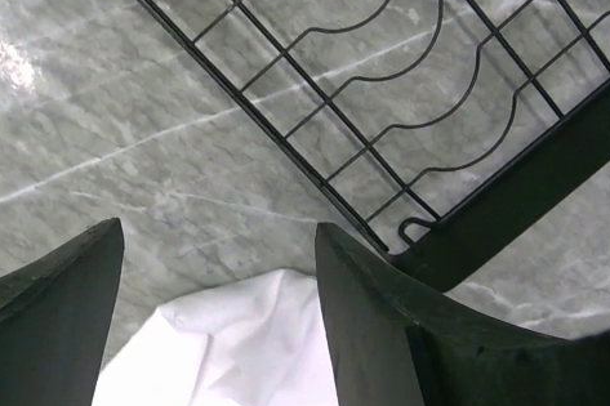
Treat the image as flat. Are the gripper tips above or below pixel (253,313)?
above
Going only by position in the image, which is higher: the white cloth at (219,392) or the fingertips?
the fingertips
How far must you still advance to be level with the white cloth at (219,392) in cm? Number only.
2.0
